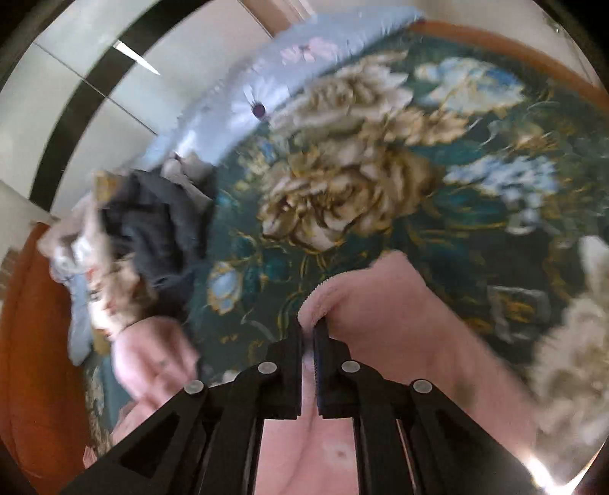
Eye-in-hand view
- Estimate depth: the spot at pixel 298,94.
- The spot at pixel 298,94 sits about 41.3 cm away.
- i need the depth for the spot at pixel 246,97
- I'd estimate 42.3 cm.
- Could you tell me how far apart the spot at pixel 362,174 and the spot at pixel 298,94 really are?
- The distance is about 31.8 cm.
- What's the front-to-back distance from the spot at pixel 456,93 to the spot at pixel 388,85, relative to the camera?
- That's about 7.5 cm.
- In the actual world, the spot at pixel 246,97 is how far from the spot at pixel 457,207?
- That's roughly 48.8 cm.
- From where this photo was taken, how far away is the spot at pixel 161,284?
- Somewhere near 30.5 cm.
- Estimate depth: the spot at pixel 457,207.
- Roughly 18.2 cm.
